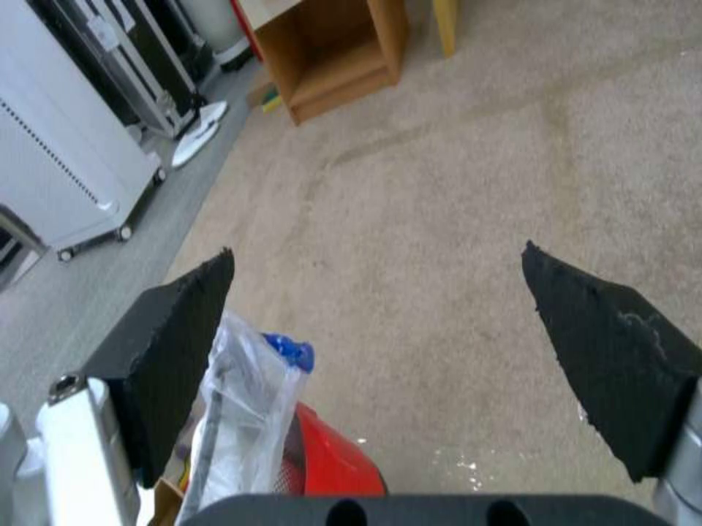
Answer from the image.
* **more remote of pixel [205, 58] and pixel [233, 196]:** pixel [205, 58]
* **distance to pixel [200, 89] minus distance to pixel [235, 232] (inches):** 44
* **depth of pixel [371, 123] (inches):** 42
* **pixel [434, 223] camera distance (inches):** 29
